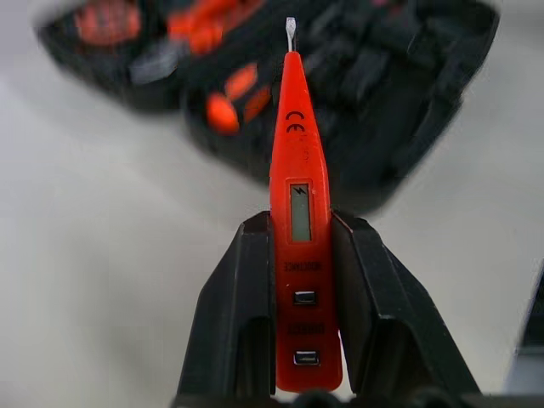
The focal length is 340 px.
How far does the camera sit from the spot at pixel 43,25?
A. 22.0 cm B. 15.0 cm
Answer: A. 22.0 cm
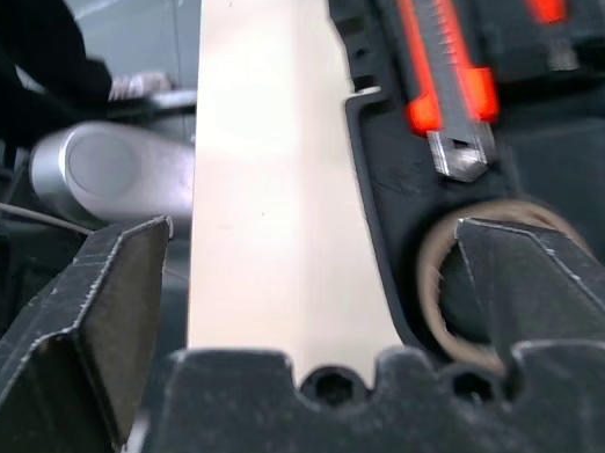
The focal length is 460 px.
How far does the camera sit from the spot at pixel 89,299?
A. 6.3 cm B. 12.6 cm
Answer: A. 6.3 cm
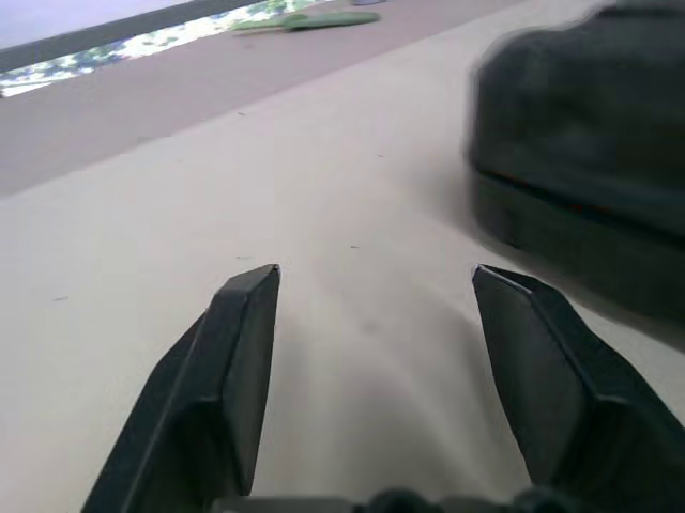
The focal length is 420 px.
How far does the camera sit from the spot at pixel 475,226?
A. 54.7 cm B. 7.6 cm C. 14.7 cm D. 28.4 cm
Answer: C. 14.7 cm
